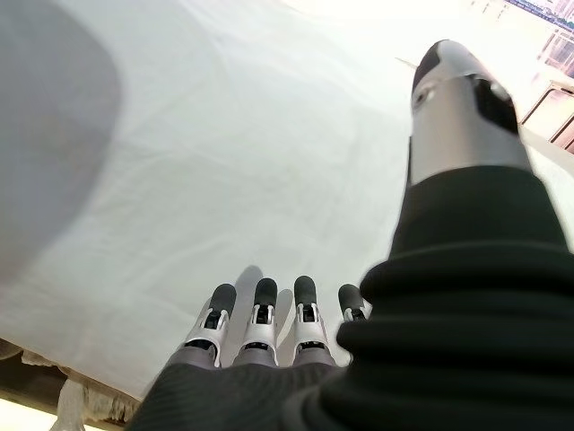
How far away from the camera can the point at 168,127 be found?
21.3cm

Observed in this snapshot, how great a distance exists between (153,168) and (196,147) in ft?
0.12

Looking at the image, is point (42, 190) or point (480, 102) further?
point (42, 190)

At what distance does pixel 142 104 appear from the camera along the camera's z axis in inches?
8.34

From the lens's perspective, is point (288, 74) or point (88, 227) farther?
point (288, 74)

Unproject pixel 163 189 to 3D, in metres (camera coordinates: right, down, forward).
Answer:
(-0.087, -0.020, 0.203)

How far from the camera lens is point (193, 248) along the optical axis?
7.93 inches

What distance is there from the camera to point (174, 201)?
20.4 cm

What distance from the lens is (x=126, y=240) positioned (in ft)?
0.63

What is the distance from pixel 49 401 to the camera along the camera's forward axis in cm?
24.8

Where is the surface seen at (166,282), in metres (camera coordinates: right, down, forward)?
(-0.081, 0.046, 0.194)

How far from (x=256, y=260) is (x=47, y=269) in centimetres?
13.6

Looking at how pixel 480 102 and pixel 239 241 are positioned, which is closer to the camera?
pixel 480 102

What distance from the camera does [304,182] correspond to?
0.23m

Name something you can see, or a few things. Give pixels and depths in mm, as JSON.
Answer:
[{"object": "smooth sheet", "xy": [224, 135], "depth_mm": 225}]

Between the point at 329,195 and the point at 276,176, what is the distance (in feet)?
0.16

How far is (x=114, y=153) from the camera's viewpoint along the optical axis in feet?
0.65

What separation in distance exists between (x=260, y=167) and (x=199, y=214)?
61 millimetres
